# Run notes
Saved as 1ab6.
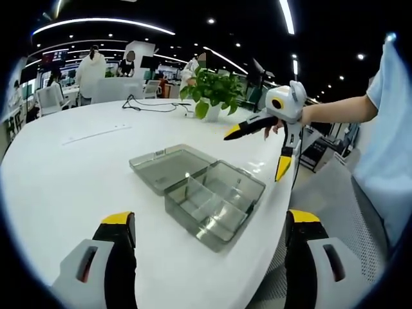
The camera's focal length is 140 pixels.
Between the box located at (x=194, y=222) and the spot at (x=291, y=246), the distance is 11.8 cm.
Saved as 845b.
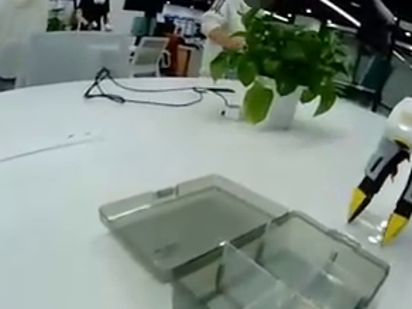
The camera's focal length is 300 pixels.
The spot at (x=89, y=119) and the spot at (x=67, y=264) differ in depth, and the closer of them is the spot at (x=67, y=264).
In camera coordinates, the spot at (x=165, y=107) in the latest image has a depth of 77.4 cm.
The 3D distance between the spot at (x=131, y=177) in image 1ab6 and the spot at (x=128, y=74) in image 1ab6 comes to 389.0 cm.
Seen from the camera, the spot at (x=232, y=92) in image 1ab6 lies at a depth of 64.3 cm.
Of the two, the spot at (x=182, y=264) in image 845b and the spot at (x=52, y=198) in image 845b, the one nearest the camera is the spot at (x=182, y=264) in image 845b.
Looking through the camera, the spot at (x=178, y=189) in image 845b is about 33.1 cm away.
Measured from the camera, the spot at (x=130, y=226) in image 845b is 26.1 cm away.
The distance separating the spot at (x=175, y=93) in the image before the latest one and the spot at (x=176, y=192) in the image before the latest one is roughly 444.8 cm.
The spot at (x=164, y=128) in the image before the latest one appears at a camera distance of 50.5 cm.
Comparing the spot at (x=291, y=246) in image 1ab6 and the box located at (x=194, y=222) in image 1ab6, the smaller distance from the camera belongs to the spot at (x=291, y=246) in image 1ab6.
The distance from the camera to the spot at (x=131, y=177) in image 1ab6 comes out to 24.3 cm.
